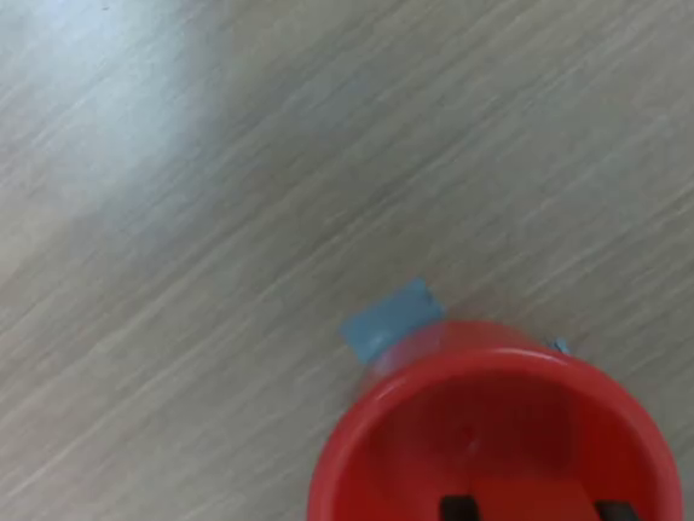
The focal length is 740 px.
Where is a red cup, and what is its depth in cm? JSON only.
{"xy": [468, 407], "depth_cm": 25.5}
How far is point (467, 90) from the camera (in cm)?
24.2
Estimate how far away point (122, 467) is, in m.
0.262
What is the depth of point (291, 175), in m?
0.246
